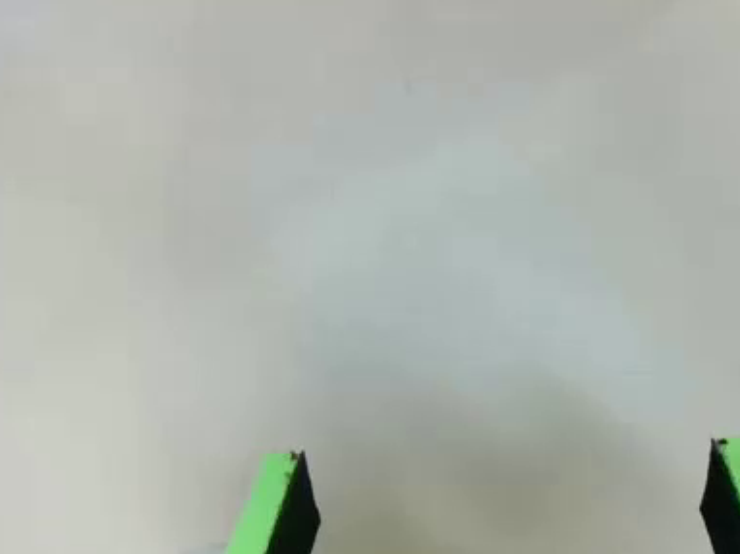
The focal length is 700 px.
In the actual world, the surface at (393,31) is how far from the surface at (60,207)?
Around 14.5cm, point to point.
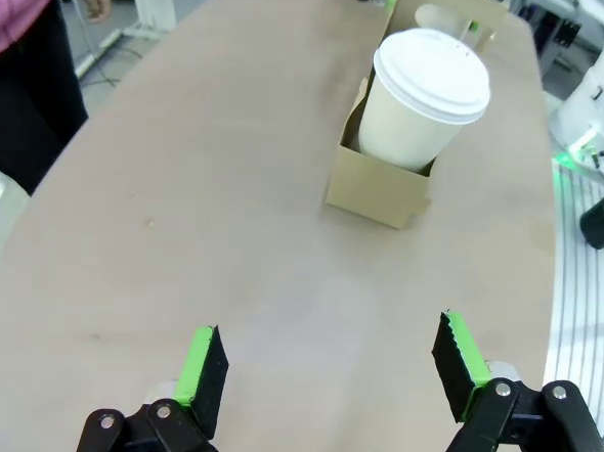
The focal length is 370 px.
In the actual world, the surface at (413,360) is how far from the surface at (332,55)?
Around 42.1cm, point to point.
